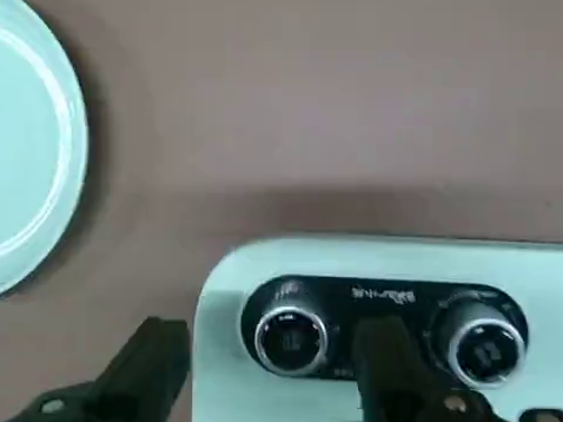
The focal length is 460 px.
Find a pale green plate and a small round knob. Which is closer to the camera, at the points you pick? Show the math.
Pale green plate: at (6, 130), depth ≈ 27.7 cm
Small round knob: at (482, 347), depth ≈ 19.5 cm
Depths: 19.5 < 27.7
Answer: small round knob
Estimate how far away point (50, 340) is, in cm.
28.7
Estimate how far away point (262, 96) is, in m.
0.271
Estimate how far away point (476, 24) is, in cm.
26.2
